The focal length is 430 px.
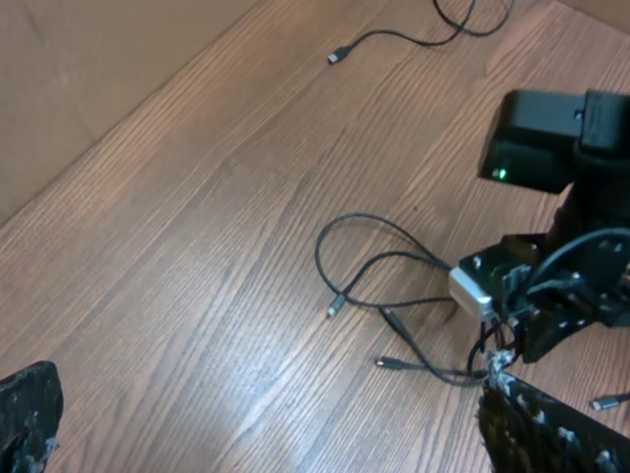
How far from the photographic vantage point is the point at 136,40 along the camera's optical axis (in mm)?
531

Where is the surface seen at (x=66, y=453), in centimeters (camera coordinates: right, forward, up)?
(-25.2, 41.2, -22.1)

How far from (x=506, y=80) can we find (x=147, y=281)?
0.637 meters

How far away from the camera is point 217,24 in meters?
0.662

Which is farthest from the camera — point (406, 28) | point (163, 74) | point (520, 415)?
point (406, 28)

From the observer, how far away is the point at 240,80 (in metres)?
0.648

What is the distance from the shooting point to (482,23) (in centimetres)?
77.9

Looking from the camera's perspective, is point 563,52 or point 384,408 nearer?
point 384,408

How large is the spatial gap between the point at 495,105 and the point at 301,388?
52.7cm

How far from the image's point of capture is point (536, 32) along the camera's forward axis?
0.788m

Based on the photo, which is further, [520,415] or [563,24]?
[563,24]

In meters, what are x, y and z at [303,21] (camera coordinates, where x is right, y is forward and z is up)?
(-0.020, 0.721, 0.360)

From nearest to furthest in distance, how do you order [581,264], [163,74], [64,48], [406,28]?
[581,264] < [64,48] < [163,74] < [406,28]

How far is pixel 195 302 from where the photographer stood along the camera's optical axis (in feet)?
1.630

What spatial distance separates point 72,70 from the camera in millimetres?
468

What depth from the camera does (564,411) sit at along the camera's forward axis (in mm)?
76

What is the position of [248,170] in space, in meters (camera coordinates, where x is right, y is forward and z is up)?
(-0.092, 0.584, 0.090)

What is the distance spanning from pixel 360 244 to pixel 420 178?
5.52 inches

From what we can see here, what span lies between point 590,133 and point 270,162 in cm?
38.8

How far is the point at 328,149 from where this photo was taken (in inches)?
24.27

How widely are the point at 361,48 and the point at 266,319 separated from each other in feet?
1.560

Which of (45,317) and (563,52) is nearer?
(45,317)

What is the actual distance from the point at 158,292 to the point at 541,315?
0.391 m
